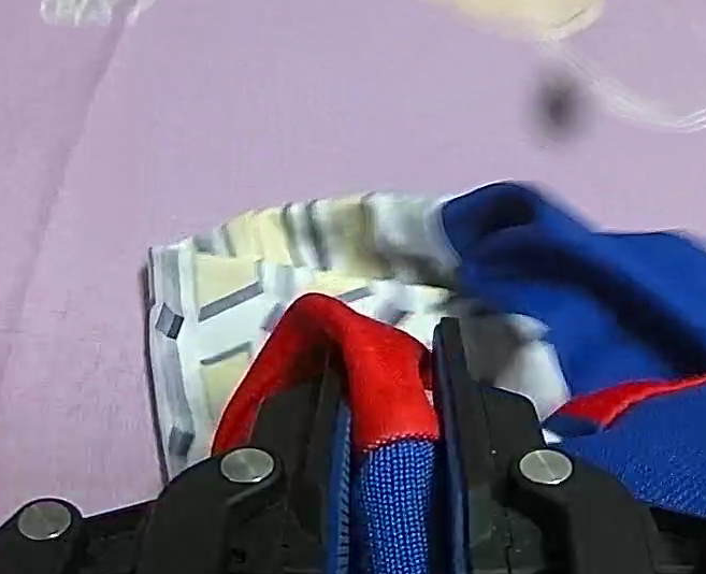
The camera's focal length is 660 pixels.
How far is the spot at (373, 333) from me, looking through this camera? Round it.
around 12 cm
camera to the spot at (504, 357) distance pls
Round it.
around 17 cm
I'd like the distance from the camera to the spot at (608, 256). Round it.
around 17 cm
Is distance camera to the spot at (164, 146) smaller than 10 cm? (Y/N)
N
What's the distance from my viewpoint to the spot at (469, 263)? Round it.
around 19 cm
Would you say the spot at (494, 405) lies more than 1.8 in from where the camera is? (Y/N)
Y
